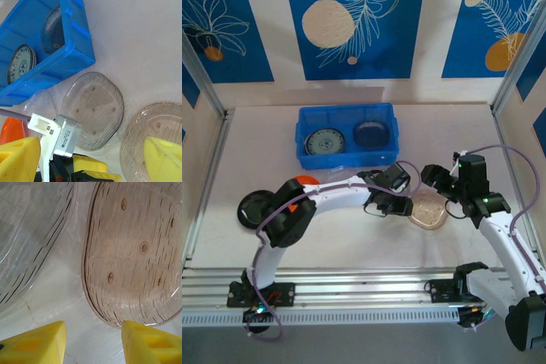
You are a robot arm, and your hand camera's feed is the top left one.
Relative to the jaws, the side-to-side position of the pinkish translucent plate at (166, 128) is 4.4 inches right.
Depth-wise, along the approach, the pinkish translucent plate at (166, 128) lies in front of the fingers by 4.1 inches.
